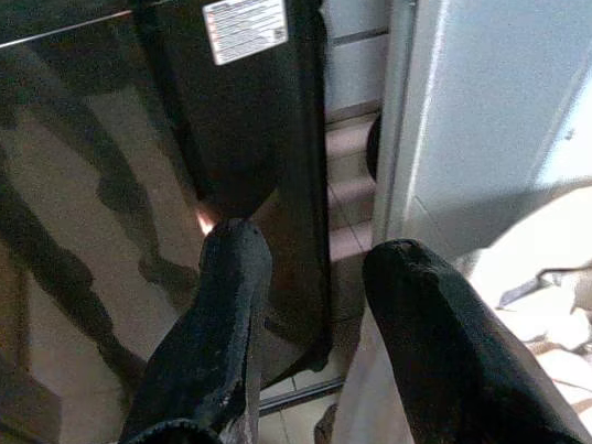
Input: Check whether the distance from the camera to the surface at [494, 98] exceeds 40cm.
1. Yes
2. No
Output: 2. No
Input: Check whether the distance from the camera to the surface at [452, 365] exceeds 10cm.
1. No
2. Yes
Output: 1. No
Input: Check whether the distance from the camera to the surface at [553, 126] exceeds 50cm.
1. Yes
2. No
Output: 2. No
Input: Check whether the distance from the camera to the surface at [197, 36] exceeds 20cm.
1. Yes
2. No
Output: 1. Yes
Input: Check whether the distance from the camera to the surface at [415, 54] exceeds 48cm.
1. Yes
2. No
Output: 2. No
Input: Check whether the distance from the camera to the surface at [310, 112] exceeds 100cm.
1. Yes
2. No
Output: 2. No
